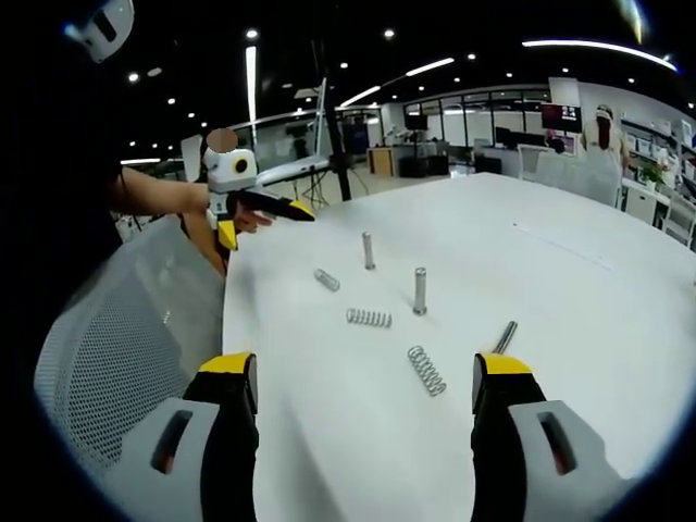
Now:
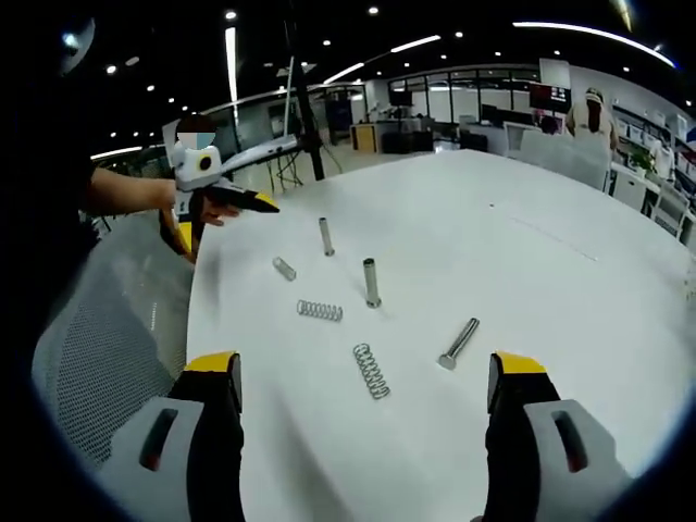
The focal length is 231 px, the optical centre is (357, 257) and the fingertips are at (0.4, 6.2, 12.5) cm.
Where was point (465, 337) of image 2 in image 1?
[506, 338]
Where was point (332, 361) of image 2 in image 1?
[382, 365]
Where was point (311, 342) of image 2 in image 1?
[360, 347]
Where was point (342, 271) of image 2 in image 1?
[384, 283]
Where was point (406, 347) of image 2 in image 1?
[454, 348]
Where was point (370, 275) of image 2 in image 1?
[420, 284]
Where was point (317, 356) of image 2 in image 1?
[370, 359]
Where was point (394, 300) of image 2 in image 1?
[438, 308]
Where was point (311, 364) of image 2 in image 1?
[365, 367]
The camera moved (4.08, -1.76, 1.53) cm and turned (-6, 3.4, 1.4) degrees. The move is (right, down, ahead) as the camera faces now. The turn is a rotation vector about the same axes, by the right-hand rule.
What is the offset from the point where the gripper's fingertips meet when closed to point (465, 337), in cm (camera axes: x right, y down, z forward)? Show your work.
Match in image 1: (506, 338)
Lens distortion: too large to triangulate
Estimated depth ≈ 18.8 cm
Right of the camera ≈ 10.0 cm
Down from the camera ≈ 7.4 cm
Offset = (right, down, depth) − fingertips = (10.0, 7.4, 18.8) − (0.4, 6.2, 12.5) = (9.6, 1.2, 6.3) cm
Would closing now pinch that exact spot? no
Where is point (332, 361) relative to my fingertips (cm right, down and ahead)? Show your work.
Match in image 1: (382, 365)
Lens distortion: too large to triangulate
Estimated depth ≈ 19.9 cm
Right of the camera ≈ -2.4 cm
Down from the camera ≈ 9.8 cm
Offset = (right, down, depth) − fingertips = (-2.4, 9.8, 19.9) − (0.4, 6.2, 12.5) = (-2.8, 3.6, 7.4) cm
Would closing now pinch that exact spot? no
